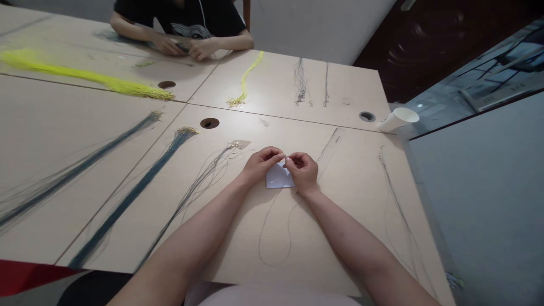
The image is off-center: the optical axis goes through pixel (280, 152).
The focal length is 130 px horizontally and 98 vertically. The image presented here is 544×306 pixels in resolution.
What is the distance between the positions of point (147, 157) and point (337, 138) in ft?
1.71

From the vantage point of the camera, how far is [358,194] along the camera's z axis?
0.34 metres

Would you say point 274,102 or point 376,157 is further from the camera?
point 274,102

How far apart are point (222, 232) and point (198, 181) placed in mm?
151

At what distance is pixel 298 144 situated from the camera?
38.5 cm

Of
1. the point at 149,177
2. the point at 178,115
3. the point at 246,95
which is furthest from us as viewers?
the point at 246,95

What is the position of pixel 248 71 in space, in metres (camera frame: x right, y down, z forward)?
(-0.127, -0.425, 0.531)

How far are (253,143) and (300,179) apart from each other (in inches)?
7.43

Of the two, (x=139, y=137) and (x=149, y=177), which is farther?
(x=139, y=137)

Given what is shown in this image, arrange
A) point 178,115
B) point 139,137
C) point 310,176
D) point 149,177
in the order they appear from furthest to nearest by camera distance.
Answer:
point 178,115 > point 139,137 > point 149,177 > point 310,176

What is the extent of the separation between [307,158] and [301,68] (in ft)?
1.93

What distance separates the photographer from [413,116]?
1.282 feet

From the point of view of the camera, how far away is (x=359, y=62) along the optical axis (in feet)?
4.43

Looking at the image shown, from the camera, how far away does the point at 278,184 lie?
321mm

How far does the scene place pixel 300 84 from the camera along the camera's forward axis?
1.745 feet

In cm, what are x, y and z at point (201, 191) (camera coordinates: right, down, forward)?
(-18.1, 11.6, 30.5)

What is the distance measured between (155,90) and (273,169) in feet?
1.64

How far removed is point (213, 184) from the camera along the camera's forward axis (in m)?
0.32

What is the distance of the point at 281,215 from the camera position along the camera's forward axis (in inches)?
11.55

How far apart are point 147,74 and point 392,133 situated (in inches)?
34.87

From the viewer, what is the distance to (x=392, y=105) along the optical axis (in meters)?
1.72

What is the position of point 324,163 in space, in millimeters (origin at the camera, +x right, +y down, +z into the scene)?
(120, 38, 370)

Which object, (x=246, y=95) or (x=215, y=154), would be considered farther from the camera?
(x=246, y=95)
